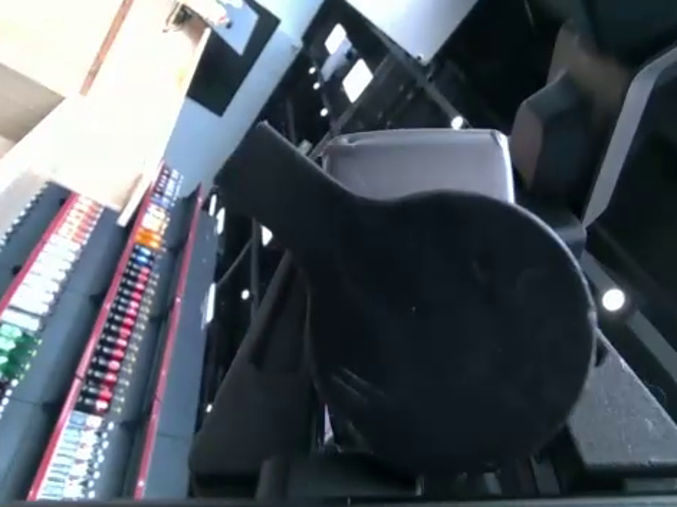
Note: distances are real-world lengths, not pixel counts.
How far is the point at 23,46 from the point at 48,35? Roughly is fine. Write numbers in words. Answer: Five centimetres.
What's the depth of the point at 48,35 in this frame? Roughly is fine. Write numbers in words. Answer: Ninety centimetres.
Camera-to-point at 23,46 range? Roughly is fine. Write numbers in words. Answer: Ninety centimetres.
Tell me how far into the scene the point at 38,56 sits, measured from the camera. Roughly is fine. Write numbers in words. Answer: Ninety-two centimetres.
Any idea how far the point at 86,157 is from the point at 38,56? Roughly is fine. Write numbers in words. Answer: Twenty-one centimetres.
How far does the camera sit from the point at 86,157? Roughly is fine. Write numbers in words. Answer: One hundred four centimetres.
